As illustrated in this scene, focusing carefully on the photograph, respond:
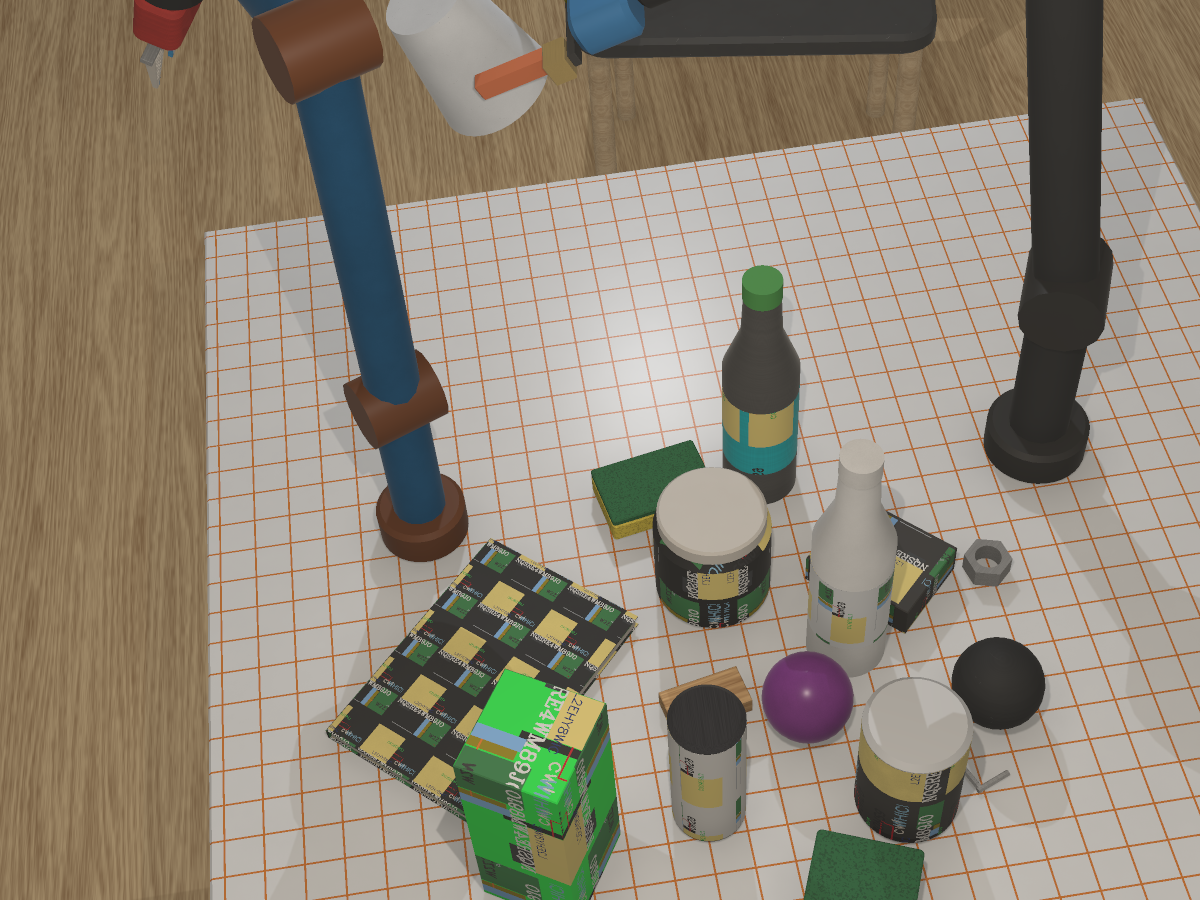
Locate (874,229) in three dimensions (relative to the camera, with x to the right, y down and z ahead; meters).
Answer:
(0.252, -0.202, 1.648)

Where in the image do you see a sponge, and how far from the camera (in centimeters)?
[640, 486], 144.6 centimeters

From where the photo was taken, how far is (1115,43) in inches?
110.39

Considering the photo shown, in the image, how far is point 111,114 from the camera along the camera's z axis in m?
2.839

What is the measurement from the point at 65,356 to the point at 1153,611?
5.441 feet

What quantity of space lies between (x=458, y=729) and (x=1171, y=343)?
699 mm

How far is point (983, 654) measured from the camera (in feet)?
4.218

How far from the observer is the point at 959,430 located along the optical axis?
1.496m

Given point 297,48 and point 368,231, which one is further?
point 368,231

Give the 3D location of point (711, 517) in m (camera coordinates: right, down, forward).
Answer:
(0.083, 0.050, 1.332)

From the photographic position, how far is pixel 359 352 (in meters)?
1.273

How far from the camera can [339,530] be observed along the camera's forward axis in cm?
146.8

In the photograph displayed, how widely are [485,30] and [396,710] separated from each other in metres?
0.503

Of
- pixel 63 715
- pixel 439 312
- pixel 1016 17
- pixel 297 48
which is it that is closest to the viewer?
pixel 297 48

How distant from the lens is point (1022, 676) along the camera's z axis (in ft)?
4.180

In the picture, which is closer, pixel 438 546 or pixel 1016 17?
pixel 438 546

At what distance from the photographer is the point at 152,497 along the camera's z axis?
7.712 feet

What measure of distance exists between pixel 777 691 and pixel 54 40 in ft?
7.041
